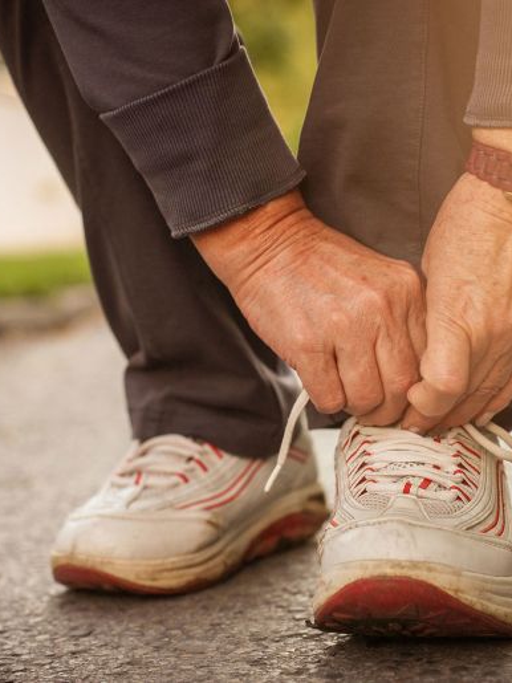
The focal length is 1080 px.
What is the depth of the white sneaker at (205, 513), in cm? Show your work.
Opposite edges: (63, 520), (326, 517)
Real size across the line of sight ≈ 30.4 cm
Size in pixels = √((326 − 63)² + (520 − 517)²) = 263 px
Depth = focal length × real size / size in pixels = 1080 × 30.4 / 263 = 124.8 cm
